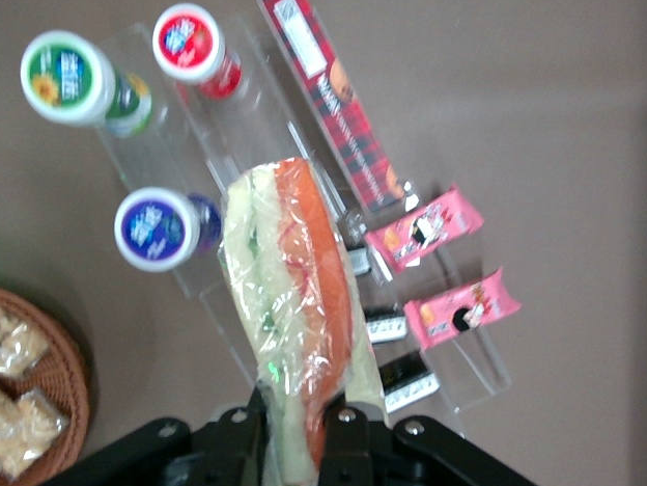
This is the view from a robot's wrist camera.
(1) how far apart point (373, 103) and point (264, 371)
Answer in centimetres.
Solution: Estimated: 43.2 centimetres.
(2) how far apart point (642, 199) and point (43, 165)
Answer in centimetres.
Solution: Estimated: 76.0 centimetres.
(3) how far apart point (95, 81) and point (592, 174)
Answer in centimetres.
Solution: Estimated: 54.5 centimetres.
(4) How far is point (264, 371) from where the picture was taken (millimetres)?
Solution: I'd say 123 millimetres.
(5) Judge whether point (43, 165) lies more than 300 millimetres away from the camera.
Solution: Yes.
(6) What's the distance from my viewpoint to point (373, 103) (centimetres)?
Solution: Maybe 49.1 centimetres.
